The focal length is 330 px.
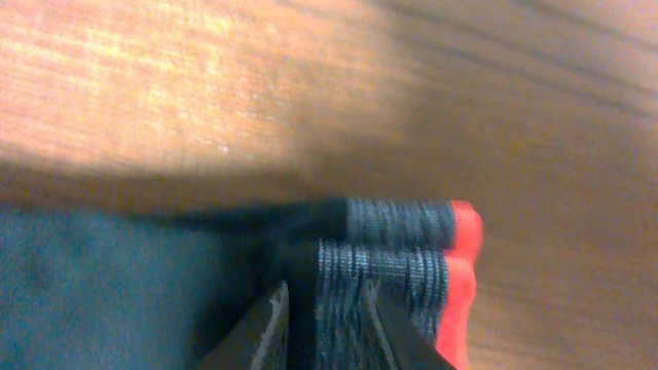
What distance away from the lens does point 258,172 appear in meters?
0.127

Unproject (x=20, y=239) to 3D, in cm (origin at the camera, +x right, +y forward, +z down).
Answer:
(-10.7, 11.6, 2.0)

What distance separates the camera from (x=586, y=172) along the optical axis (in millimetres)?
136

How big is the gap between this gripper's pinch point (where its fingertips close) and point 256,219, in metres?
0.045

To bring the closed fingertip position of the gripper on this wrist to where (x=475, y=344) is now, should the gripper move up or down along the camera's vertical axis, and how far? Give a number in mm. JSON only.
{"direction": "down", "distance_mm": 28}

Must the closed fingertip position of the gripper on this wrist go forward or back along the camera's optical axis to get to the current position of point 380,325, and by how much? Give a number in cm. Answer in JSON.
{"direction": "back", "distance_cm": 2.7}

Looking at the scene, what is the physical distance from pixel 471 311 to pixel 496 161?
0.060 meters

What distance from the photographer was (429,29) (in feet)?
0.443

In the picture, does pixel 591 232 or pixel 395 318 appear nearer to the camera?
pixel 395 318

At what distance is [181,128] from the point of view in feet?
0.415

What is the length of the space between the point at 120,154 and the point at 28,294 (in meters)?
0.057

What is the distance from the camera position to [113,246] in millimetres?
119

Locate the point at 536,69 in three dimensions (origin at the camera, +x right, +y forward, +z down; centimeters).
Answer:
(8.7, 13.7, -4.7)

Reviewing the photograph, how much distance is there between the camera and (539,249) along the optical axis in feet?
0.435

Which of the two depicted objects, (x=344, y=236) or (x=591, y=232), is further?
(x=591, y=232)

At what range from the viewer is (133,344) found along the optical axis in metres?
0.116

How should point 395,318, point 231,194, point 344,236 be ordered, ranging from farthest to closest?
1. point 231,194
2. point 344,236
3. point 395,318

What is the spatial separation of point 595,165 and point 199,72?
16.4cm

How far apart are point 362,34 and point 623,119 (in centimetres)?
11.5

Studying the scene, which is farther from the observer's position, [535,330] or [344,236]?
[535,330]

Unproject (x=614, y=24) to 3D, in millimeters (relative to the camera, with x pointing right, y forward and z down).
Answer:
(122, 140, -67)

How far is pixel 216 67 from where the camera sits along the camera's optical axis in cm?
12.9

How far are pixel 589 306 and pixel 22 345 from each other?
21.0 centimetres

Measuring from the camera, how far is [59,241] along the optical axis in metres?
0.118

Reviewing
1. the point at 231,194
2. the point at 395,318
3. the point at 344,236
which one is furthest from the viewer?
the point at 231,194

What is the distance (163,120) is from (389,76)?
89 mm

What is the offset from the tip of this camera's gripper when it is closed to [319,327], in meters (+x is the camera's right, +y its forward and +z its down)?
(-0.002, 0.004, 0.008)
